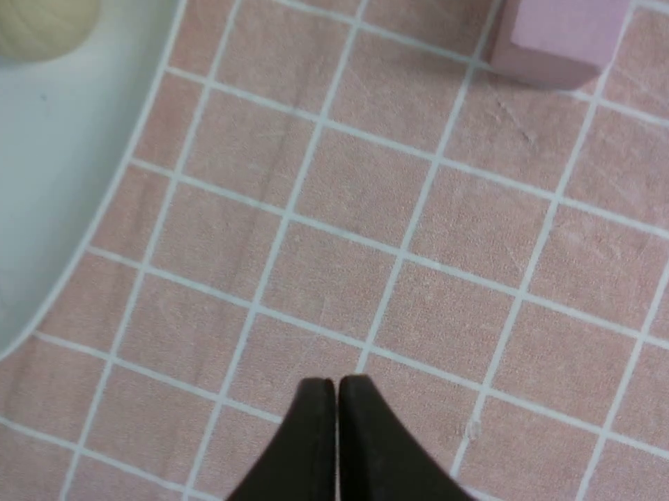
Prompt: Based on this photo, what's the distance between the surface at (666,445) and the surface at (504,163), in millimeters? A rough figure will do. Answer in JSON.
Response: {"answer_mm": 125}

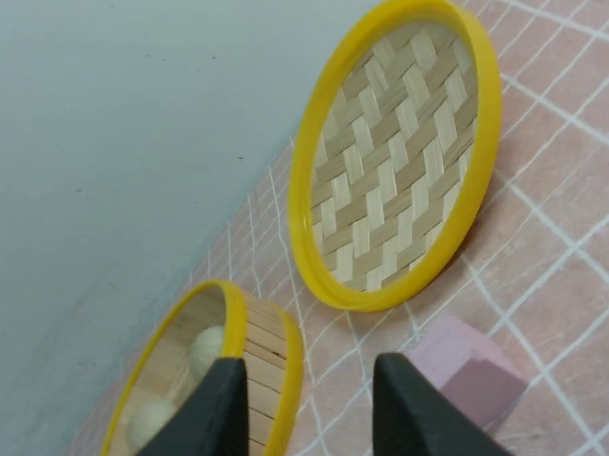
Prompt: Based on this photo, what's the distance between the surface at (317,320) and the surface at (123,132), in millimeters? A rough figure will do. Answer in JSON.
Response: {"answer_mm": 406}

